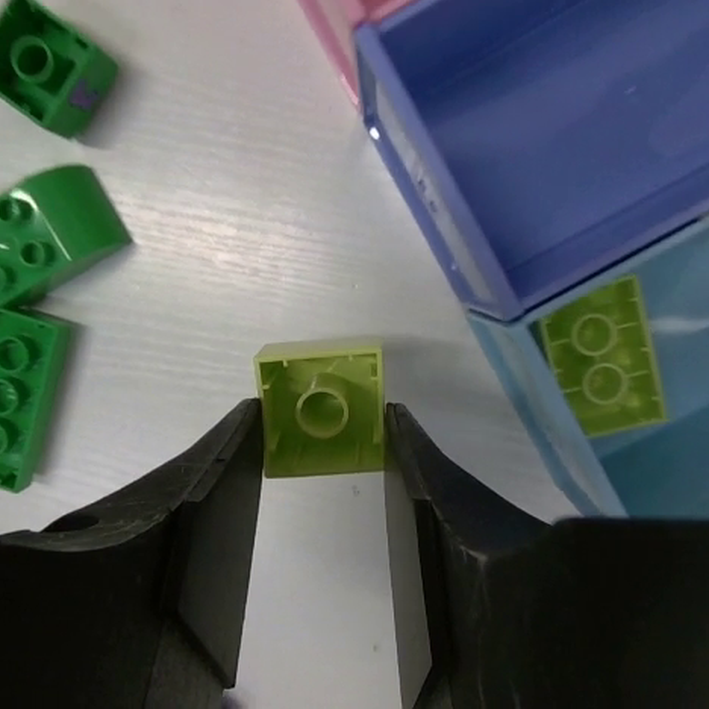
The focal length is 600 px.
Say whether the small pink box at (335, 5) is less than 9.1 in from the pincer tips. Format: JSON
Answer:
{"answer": true}
